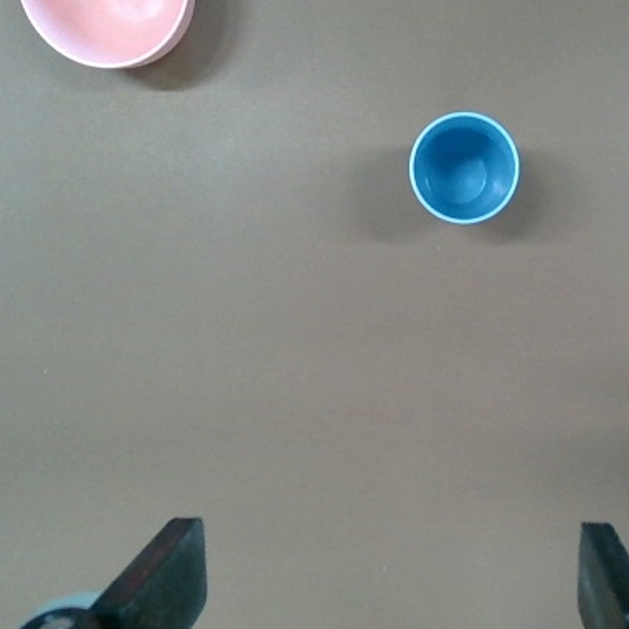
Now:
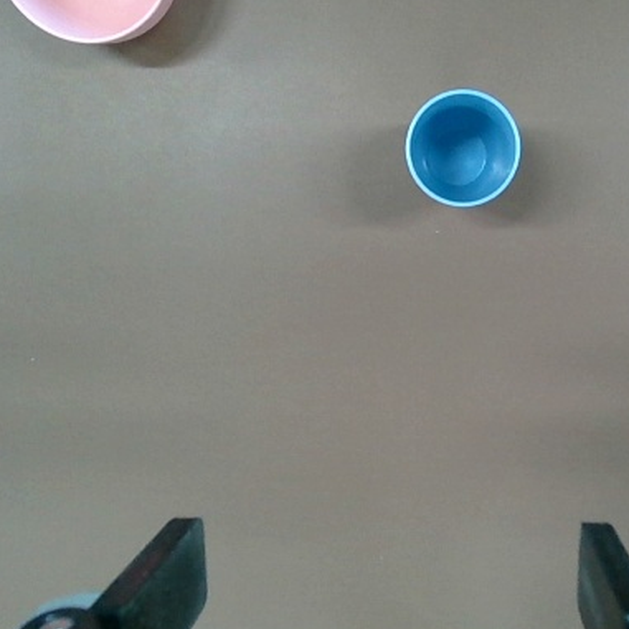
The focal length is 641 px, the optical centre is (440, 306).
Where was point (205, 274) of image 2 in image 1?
[214, 289]
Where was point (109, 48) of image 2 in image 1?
[125, 73]
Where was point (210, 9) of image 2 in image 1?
[222, 35]
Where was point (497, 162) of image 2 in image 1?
[497, 181]
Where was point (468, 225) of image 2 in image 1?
[469, 241]
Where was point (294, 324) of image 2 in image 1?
[300, 338]
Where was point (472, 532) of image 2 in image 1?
[474, 543]
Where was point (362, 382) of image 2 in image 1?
[366, 394]
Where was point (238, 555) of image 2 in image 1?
[243, 566]
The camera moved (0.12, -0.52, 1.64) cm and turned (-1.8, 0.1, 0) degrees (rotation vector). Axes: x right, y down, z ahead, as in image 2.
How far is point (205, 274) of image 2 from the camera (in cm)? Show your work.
Same point in image 1: (214, 289)
Lens distortion: small
Without the rotation = (214, 289) rotated by (1.8, -0.1, 0) degrees = (212, 269)
Disparity in x = 212 − 205 = 7 px, too small to triangulate
Depth by eye ≈ 56.1 cm
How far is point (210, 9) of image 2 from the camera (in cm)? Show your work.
Same point in image 1: (222, 35)
Lens distortion: small
Without the rotation = (222, 35) rotated by (1.8, -0.1, 0) degrees = (218, 11)
Disparity in x = 218 − 210 = 8 px, too small to triangulate
Depth by eye ≈ 52.2 cm
